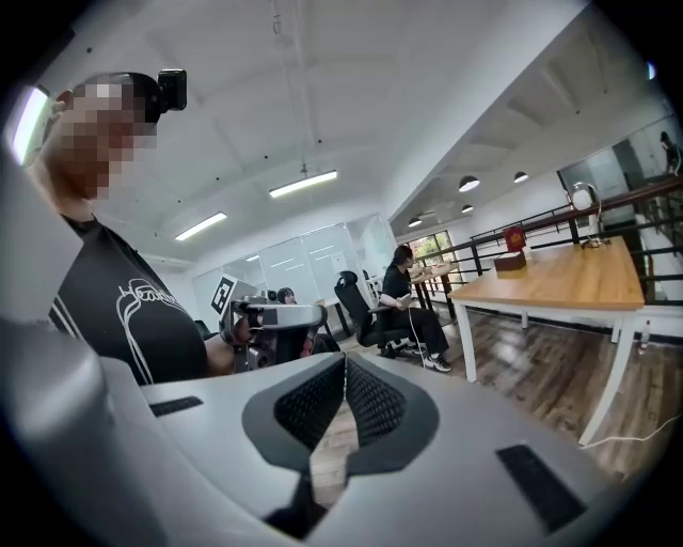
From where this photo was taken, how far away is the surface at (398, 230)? approximately 6.42 m
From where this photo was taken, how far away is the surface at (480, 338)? approximately 1.38 m
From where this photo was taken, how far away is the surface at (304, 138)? approximately 2.46 m
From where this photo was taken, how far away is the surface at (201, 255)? approximately 3.50 m
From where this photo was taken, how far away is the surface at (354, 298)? approximately 1.62 m
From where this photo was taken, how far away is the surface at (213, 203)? approximately 2.96 m
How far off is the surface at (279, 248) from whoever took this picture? approximately 3.71 m
